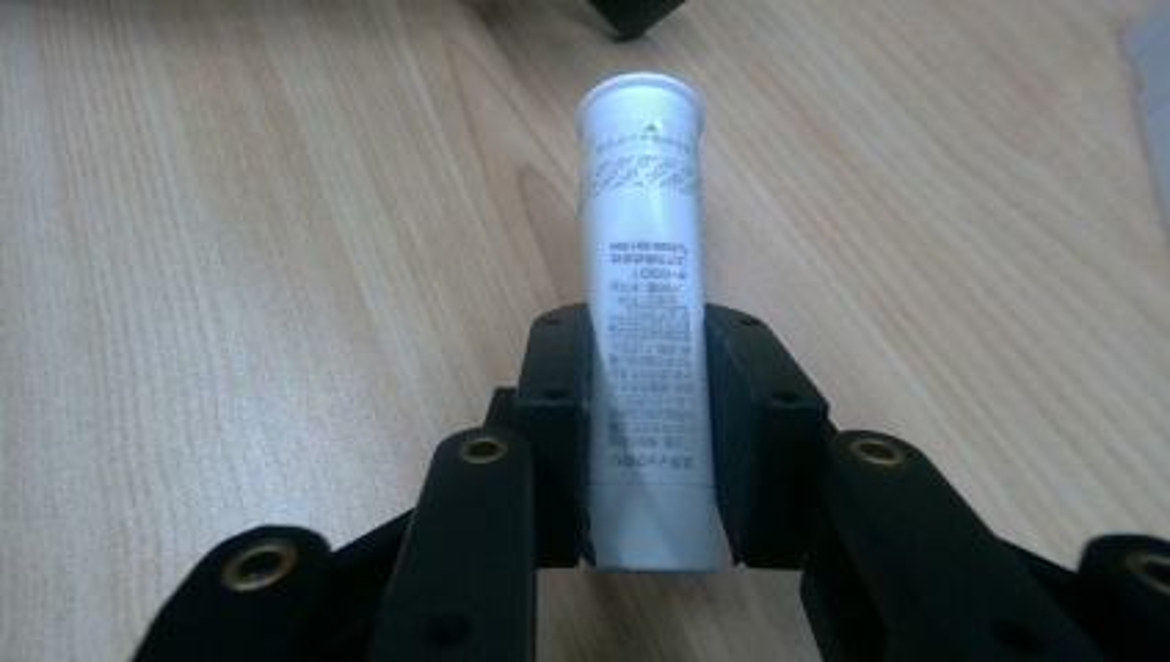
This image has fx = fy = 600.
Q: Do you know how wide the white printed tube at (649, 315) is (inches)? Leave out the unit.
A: 0.7
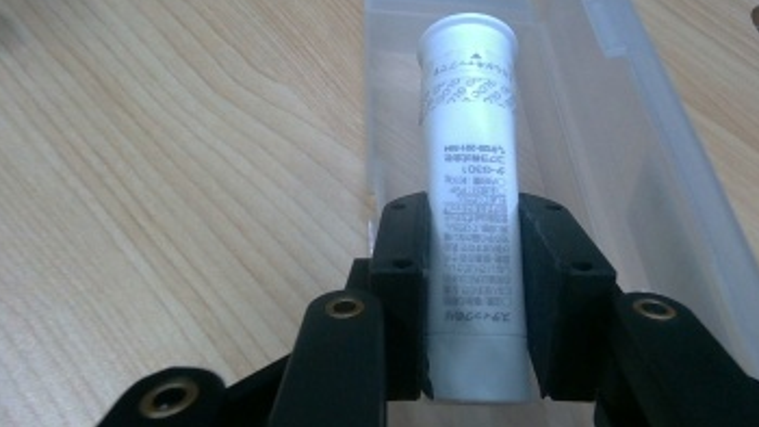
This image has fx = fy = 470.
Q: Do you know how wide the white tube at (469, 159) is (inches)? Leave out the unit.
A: 0.7
